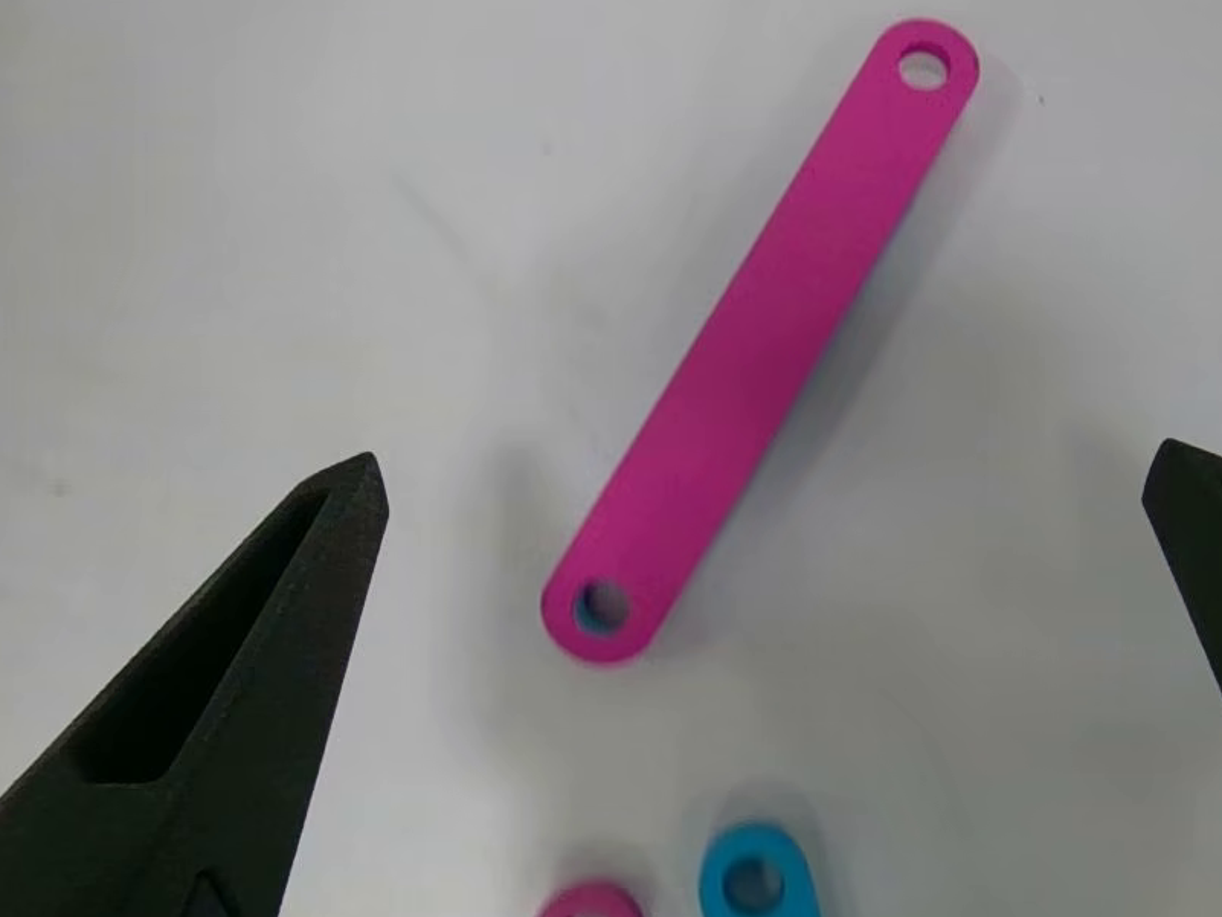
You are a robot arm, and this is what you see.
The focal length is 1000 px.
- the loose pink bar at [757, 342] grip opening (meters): 0.020
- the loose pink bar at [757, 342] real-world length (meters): 0.131
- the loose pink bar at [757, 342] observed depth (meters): 0.170
